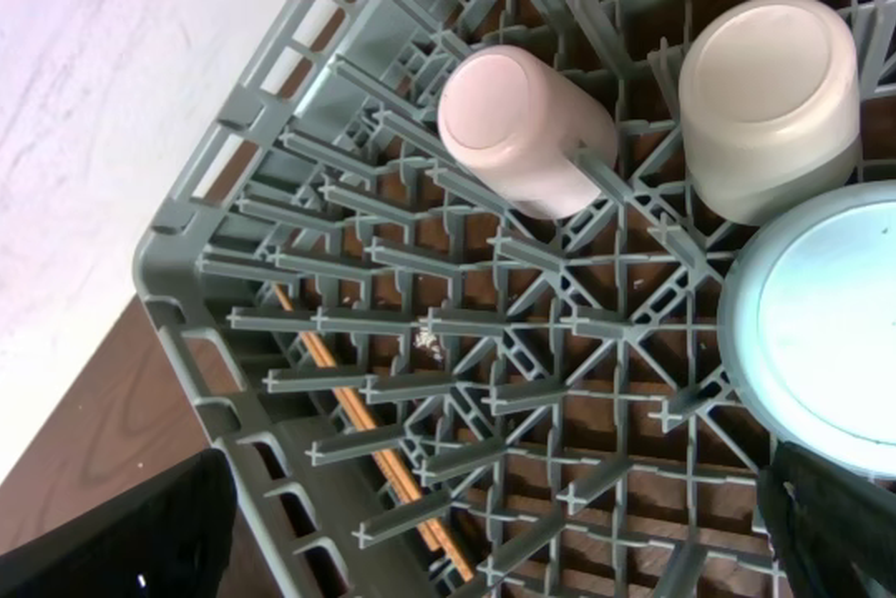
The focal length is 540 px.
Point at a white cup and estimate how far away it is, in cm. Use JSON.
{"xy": [518, 117], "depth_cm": 23.6}
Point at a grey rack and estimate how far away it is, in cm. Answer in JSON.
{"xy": [591, 296], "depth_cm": 31.0}
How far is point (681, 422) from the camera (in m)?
0.283
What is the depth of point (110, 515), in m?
0.069
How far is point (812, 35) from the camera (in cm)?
18.4
